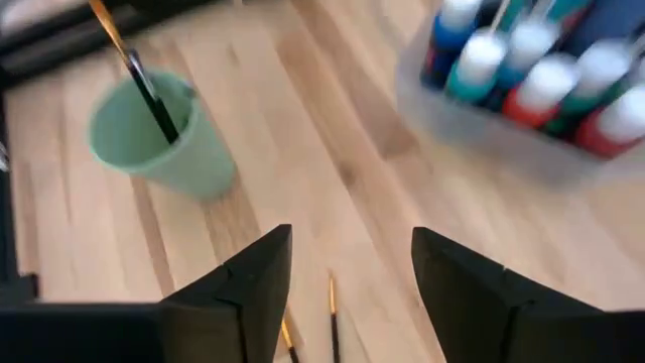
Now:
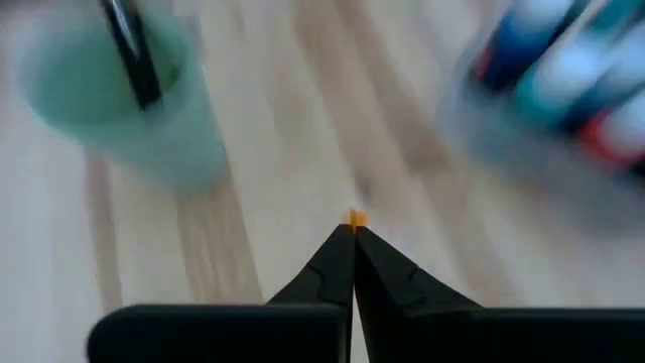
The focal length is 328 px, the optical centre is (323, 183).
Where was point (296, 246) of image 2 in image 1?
[297, 228]
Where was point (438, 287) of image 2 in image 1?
on the gripper
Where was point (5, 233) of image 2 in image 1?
[85, 244]
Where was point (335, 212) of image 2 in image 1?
[324, 198]
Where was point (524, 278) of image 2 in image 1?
[486, 232]
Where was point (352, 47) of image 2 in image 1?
[327, 61]
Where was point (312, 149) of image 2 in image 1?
[302, 150]
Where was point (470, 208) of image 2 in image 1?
[436, 180]
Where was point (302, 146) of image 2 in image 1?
[294, 149]
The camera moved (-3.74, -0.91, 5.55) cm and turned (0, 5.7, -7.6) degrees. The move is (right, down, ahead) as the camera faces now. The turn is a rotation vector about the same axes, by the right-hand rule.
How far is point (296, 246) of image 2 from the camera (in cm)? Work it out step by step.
Same point in image 1: (297, 228)
Lens distortion: small
Corrected for the turn = (297, 228) rotated by (0, -5.7, 7.6) degrees = (258, 223)
Parallax in x = 258 - 296 = -38 px
Pixels from centre = 258 - 323 = -65 px
Depth = (focal length * move right - pixels from centre * move ahead) / parallax = (328 * (-3.74) - (-65) * 5.55) / (-38) = (-1226.72 - (-360.75)) / (-38) = -865.97 / (-38) = 22.8 cm
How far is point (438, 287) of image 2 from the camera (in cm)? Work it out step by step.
Same point in image 1: it moves with the camera, so can't triangulate
Depth ~ 6.5 cm
